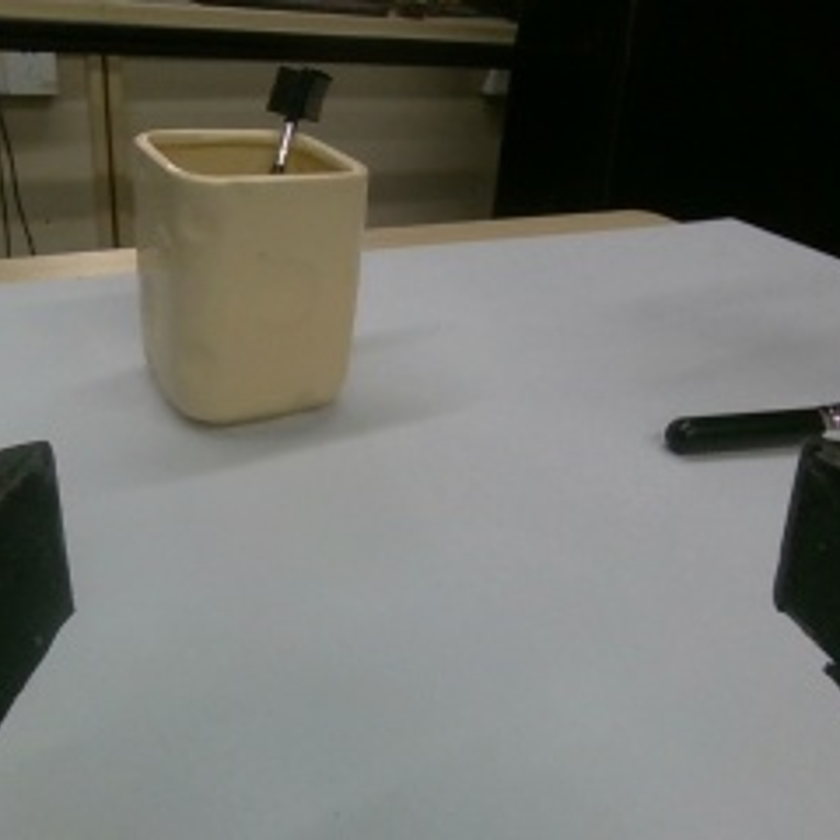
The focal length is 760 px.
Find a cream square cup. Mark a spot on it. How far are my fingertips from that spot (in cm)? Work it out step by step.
Where the fingertips would meet: at (409, 469), depth ≈ 11.4 cm
Cream square cup: at (246, 232), depth ≈ 28.3 cm
Forward = object depth − fingertip depth = 28.3 − 11.4 = 16.9 cm
Right of the fingertips ≈ -4.6 cm
Down from the fingertips ≈ -7.7 cm
Total distance = √(forward² + right² + down²) = √(16.9² + (-4.6)² + (-7.7)²) = 19.1 cm
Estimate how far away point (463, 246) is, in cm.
57.1
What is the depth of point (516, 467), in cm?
32.7
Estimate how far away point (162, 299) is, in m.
0.311
